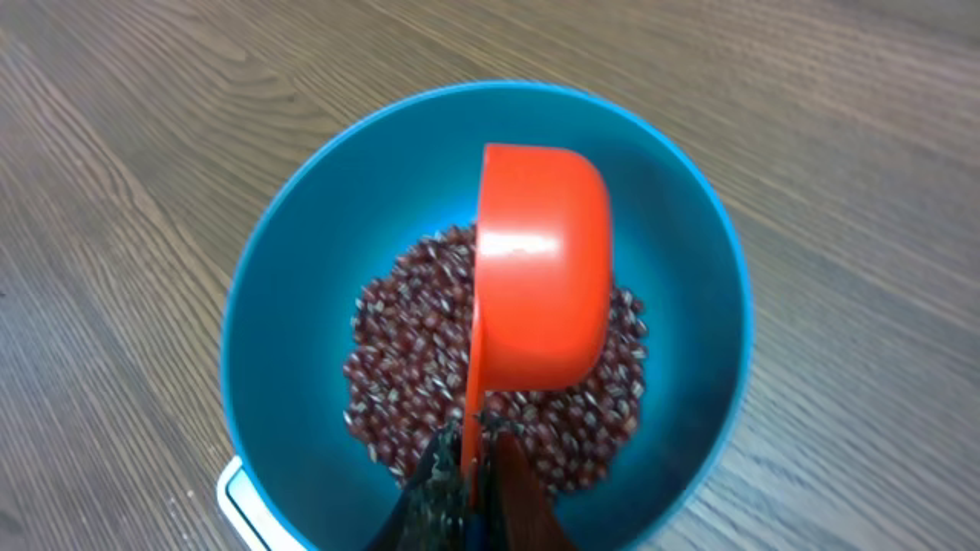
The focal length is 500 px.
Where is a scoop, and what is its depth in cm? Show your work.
Location: (542, 276)
Endpoints: (475, 308), (607, 317)
Size in pixels = sqrt((607 - 475)^2 + (317 - 308)^2) = 132 px
Real size: about 2.9 cm
Distance = focal length * real size / size in pixels = 500 * 2.9 / 132 = 11.0 cm
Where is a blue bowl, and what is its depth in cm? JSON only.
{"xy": [386, 185], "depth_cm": 21.0}
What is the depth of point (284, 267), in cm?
18.9
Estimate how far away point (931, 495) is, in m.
0.195
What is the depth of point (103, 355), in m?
0.297
